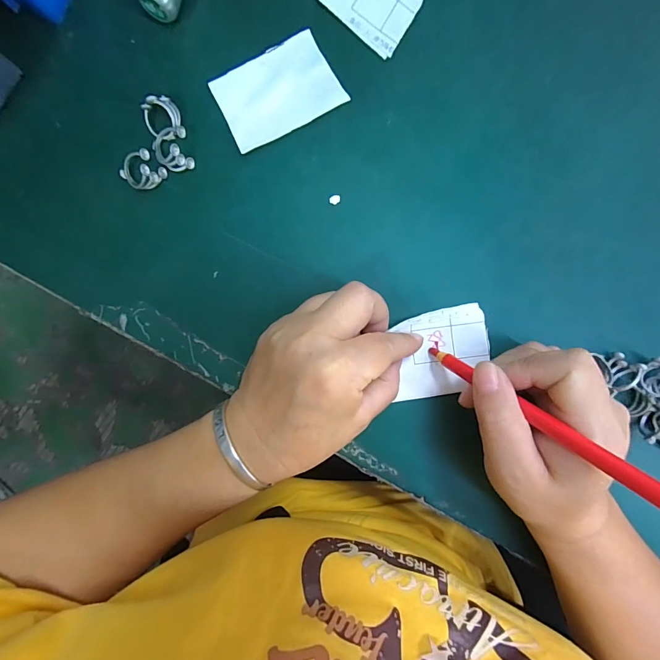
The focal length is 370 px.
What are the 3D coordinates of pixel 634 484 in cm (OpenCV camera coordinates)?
(12.0, 6.1, 14.4)

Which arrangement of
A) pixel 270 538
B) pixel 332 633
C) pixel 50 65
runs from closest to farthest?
pixel 332 633 → pixel 270 538 → pixel 50 65

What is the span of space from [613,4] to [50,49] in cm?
35.4

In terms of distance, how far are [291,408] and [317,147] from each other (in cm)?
16.1

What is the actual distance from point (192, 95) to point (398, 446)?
258 mm

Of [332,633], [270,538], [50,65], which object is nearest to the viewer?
[332,633]

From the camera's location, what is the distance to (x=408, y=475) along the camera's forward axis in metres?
0.242

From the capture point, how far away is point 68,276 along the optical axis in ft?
0.766

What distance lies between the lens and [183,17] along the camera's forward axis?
222 millimetres

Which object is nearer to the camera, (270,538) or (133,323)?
(270,538)

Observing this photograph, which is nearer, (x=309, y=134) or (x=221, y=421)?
(x=221, y=421)

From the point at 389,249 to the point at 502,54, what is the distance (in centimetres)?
14.1

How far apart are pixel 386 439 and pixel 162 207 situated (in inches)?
8.12

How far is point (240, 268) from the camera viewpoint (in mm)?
233

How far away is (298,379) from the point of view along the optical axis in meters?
0.178

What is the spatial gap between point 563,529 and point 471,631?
69 mm

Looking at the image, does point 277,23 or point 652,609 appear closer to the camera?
point 652,609

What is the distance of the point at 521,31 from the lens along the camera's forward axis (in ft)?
0.752

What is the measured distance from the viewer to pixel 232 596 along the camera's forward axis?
147 millimetres

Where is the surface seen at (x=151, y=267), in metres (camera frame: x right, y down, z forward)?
(-0.114, -0.039, 0.232)

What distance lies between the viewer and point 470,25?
228 millimetres

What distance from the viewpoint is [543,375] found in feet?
0.572

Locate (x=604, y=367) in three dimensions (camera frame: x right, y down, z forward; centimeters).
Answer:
(17.8, 2.4, 23.7)
